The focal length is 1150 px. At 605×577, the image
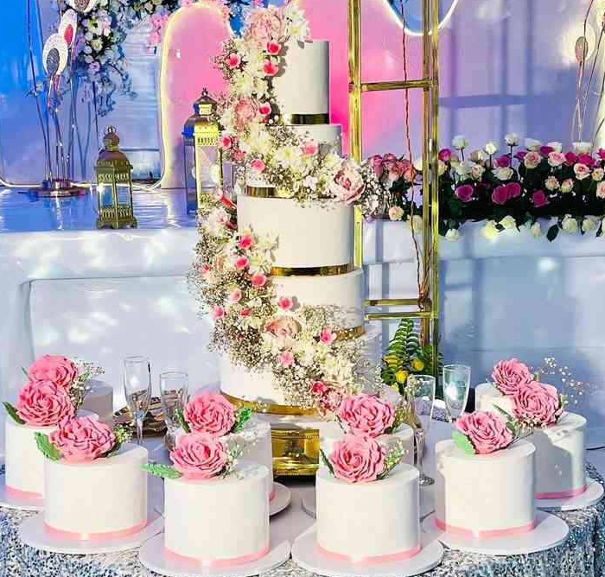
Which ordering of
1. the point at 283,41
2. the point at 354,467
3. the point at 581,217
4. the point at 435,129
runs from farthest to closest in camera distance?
the point at 581,217
the point at 435,129
the point at 283,41
the point at 354,467

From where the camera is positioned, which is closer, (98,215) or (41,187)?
(98,215)

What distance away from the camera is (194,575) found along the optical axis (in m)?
1.99

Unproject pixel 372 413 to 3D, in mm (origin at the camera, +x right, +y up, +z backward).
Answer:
(133, -239, -2196)

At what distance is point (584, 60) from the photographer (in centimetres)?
615

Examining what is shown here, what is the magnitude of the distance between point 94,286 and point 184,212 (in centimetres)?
59

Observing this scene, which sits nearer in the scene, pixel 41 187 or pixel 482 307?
pixel 482 307

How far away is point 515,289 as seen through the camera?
501 cm

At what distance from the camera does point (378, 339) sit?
8.83 ft

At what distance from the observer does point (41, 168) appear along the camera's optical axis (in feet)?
20.7

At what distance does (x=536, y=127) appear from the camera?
6.26 metres

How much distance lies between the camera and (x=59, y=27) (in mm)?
5924

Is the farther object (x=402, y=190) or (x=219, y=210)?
(x=402, y=190)

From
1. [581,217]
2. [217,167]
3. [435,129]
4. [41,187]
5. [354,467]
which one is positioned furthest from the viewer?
[41,187]

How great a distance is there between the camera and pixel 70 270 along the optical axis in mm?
4374

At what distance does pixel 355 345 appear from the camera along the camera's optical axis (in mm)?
2574

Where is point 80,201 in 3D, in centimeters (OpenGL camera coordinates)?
(-107, 42, -555)

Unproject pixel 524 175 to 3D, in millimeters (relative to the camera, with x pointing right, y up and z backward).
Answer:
(925, 471, -4799)

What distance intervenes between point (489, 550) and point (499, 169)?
285 cm

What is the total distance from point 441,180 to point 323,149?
227cm

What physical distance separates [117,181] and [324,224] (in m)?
2.18

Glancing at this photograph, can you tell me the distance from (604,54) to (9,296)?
11.6 feet

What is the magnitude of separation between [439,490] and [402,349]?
231 centimetres
